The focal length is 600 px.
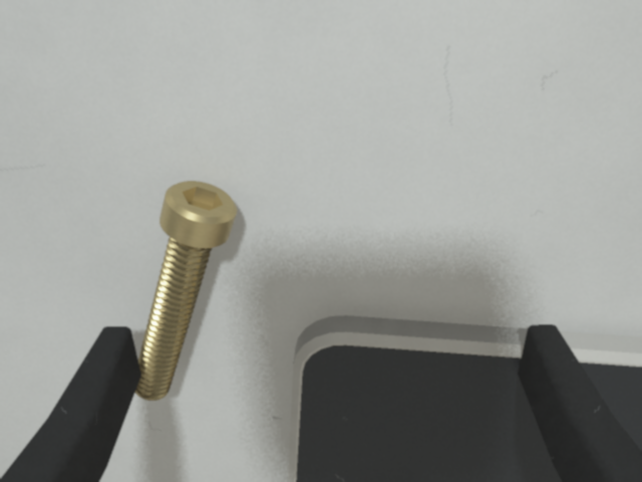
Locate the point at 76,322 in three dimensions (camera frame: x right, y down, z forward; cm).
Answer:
(-5.2, 1.7, 12.7)

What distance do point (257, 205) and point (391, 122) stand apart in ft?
0.094

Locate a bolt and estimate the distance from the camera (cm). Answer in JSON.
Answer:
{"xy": [181, 276], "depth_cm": 10.7}

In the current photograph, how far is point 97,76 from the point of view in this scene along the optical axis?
0.098 m

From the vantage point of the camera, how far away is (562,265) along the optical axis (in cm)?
11.4

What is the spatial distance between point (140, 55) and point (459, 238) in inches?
2.51

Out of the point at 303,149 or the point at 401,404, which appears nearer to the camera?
the point at 303,149

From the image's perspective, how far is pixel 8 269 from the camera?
0.120m

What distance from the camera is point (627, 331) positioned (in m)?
0.122

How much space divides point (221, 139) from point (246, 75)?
1.2 centimetres

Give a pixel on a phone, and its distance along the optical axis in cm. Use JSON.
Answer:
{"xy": [434, 401], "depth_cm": 12.3}

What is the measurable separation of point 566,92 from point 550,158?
0.45 inches

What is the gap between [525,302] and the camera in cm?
11.9

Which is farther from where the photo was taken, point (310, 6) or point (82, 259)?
point (82, 259)

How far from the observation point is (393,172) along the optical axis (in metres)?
0.105

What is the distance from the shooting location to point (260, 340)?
0.127 metres

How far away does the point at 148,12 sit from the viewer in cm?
9.2

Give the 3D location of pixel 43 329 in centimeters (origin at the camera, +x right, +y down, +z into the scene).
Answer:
(-6.0, 1.9, 12.8)
